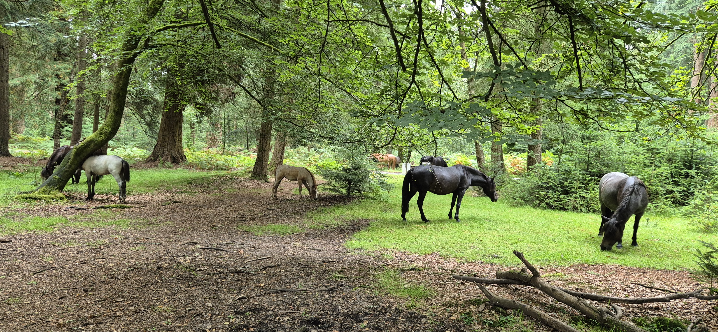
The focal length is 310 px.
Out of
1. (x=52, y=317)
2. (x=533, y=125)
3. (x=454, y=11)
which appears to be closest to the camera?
(x=52, y=317)

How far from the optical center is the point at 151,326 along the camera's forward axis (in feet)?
8.07

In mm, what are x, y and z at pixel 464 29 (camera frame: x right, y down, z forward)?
(1399, -1810, 4102)

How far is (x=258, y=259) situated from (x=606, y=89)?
4.33 m

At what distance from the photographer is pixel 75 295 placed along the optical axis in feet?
9.62

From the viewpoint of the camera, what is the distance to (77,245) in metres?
4.44

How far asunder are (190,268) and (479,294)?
11.0 ft

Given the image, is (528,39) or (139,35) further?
(139,35)

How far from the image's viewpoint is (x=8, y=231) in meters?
4.85

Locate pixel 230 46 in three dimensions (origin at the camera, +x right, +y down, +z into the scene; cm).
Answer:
(-301, -280, 725)

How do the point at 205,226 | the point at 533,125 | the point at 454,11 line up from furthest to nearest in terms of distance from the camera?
the point at 205,226 > the point at 533,125 > the point at 454,11

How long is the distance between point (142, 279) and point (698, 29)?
613 centimetres

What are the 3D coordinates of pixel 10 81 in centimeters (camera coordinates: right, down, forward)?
(-1815, -441, 1614)

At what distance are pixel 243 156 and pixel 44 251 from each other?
62.6 ft

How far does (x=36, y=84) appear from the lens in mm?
14758

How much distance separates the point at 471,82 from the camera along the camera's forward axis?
509 inches

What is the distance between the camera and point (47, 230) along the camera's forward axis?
16.9 feet

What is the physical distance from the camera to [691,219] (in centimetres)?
782

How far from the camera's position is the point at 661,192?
9.07 metres

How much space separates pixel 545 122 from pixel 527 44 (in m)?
3.09

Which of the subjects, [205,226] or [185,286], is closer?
[185,286]

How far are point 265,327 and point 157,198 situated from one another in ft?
27.1

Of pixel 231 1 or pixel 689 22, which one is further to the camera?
pixel 231 1
